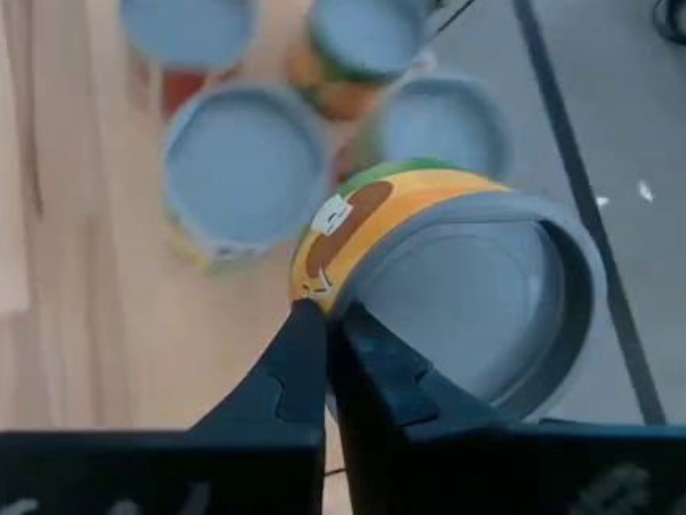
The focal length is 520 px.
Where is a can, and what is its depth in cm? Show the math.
Location: (187, 0)
Opposite edges: (124, 33), (254, 33)
Size in pixels = 254 - 124 = 130 px
Real size ~ 6.2 cm
Depth = focal length * real size / size in pixels = 520 * 6.2 / 130 = 24.8 cm
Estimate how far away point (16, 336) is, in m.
0.285
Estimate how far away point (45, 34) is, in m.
0.333
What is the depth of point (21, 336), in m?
0.286
